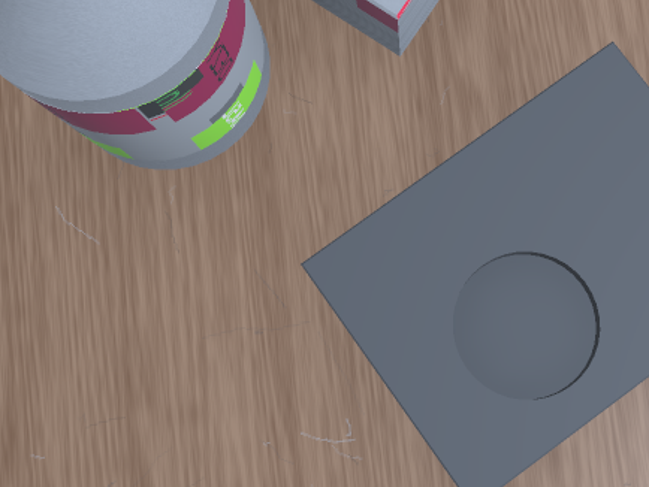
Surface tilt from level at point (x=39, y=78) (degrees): 54
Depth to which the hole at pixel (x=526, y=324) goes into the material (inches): 0.3
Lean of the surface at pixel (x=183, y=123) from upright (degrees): 0
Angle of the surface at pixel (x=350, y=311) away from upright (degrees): 90
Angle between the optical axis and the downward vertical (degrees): 8
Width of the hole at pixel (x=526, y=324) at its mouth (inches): 1.5
